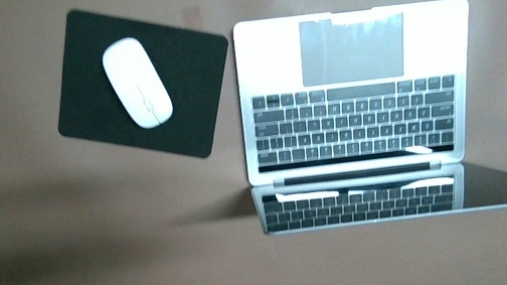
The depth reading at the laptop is 515 mm.
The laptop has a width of 303 mm.
